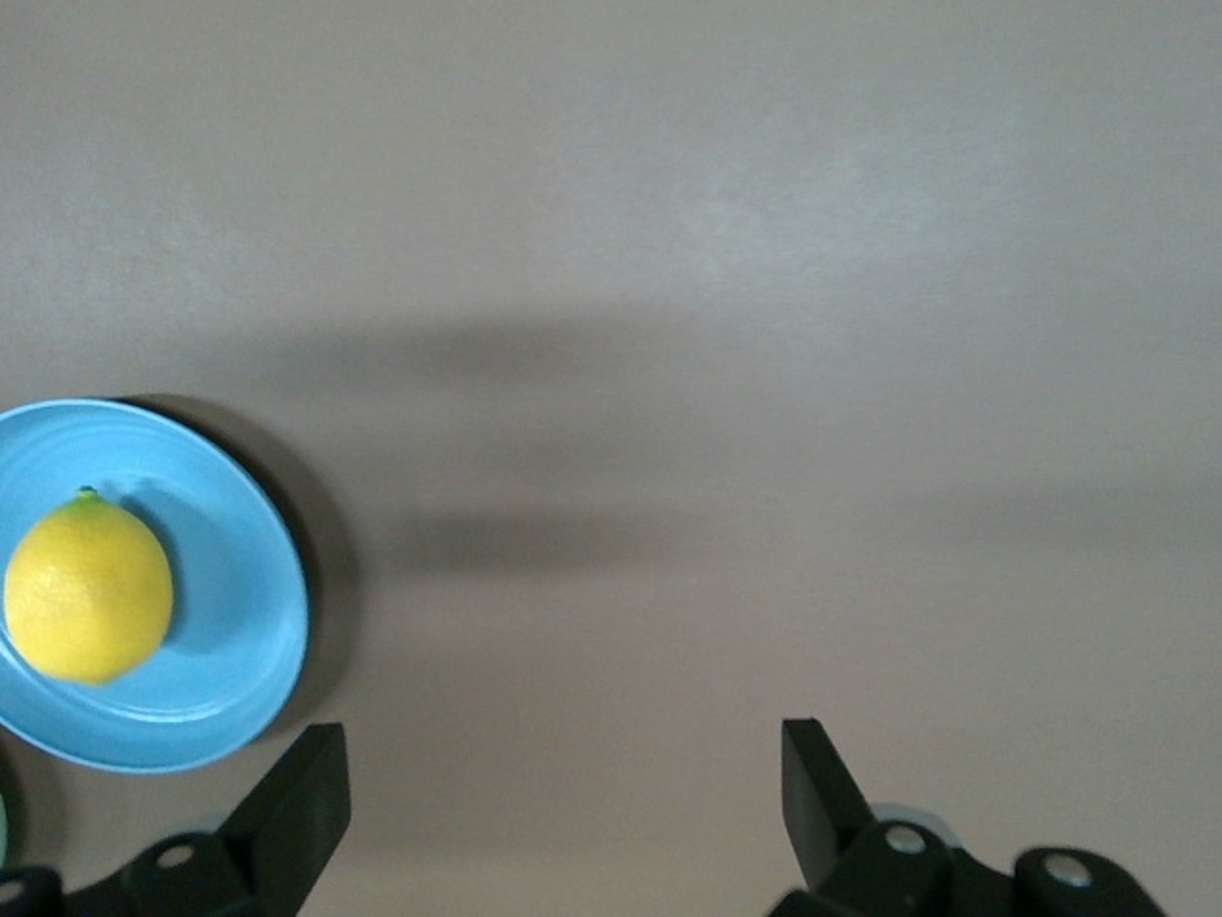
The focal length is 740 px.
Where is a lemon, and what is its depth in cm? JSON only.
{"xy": [88, 587], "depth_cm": 33.4}
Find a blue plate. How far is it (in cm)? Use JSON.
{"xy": [230, 591], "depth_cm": 38.3}
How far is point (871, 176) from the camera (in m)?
0.322
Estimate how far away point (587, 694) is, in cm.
38.9
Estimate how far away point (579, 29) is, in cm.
31.6
